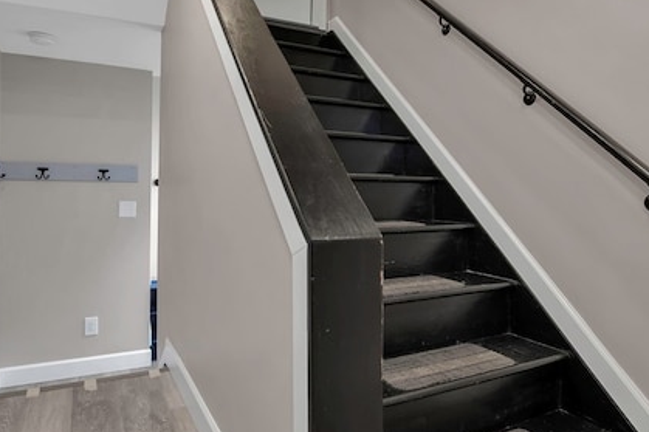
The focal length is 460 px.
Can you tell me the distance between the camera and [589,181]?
1565mm

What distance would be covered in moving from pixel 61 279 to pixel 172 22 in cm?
216

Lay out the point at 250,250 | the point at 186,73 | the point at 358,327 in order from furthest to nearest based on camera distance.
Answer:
the point at 186,73, the point at 250,250, the point at 358,327

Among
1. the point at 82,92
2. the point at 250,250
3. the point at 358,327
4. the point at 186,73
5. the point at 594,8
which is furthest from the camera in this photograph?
the point at 82,92

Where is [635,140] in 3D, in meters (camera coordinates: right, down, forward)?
(0.95, -0.24, 1.44)

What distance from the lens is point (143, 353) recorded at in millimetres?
3716

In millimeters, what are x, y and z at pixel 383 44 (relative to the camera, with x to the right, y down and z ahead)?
(319, -944, 2486)

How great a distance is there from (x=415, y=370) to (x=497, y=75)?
119 cm

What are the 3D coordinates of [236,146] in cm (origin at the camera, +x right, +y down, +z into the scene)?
(-25, -20, 130)

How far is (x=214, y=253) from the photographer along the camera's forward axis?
1548 millimetres

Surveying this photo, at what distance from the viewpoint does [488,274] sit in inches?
74.0

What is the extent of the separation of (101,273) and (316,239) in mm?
3163

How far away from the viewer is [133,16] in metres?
2.52

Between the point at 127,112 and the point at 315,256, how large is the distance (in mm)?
3153

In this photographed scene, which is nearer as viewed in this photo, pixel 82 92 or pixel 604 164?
pixel 604 164

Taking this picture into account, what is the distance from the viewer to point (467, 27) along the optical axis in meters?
1.95

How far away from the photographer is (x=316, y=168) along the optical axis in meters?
1.06

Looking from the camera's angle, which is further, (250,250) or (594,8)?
(594,8)

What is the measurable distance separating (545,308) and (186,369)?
56.6 inches

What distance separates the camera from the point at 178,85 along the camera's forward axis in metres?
2.16

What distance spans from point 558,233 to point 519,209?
0.17 metres

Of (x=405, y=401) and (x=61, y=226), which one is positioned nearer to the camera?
(x=405, y=401)

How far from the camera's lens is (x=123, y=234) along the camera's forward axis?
357 centimetres
